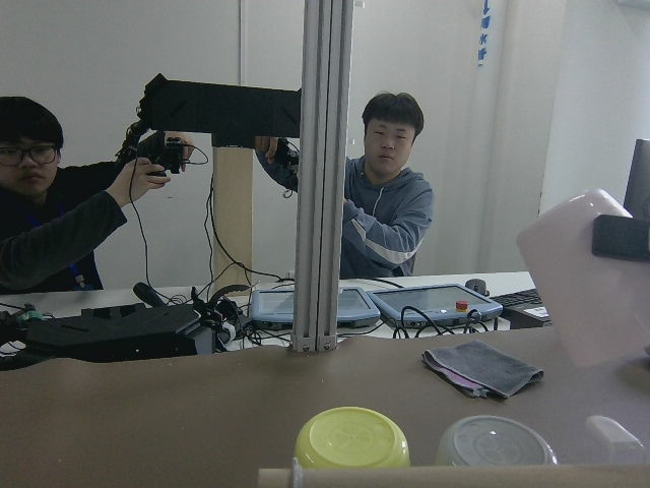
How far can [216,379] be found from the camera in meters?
0.615

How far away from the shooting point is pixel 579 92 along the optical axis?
7.235 ft

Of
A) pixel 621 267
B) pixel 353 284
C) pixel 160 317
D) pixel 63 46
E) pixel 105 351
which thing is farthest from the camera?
pixel 63 46

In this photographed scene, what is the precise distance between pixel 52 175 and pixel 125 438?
100.5 cm

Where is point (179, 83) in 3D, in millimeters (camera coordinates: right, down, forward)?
(-349, -389, 1128)

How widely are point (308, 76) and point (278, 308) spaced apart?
0.610 metres

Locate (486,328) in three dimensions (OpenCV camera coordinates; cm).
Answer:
(37.0, 18.8, 108.4)

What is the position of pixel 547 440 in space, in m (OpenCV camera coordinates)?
(0.245, 0.214, 0.519)

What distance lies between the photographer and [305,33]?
630 millimetres

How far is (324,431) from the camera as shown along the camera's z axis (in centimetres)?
24.2

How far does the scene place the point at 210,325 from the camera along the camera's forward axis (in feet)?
2.695

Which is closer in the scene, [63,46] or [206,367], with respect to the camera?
[206,367]

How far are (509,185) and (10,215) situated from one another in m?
2.137

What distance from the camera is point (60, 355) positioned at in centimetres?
64.7

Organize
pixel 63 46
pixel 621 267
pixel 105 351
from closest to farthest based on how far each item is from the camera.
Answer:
pixel 621 267, pixel 105 351, pixel 63 46

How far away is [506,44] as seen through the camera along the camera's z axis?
7.722 feet

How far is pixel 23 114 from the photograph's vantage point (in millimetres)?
1179

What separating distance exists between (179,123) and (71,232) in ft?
1.186

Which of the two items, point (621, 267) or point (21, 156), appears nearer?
point (621, 267)

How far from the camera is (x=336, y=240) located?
0.679m

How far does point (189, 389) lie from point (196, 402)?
3.3 centimetres

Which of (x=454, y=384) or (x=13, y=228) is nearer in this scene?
(x=454, y=384)

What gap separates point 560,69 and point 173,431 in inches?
89.48
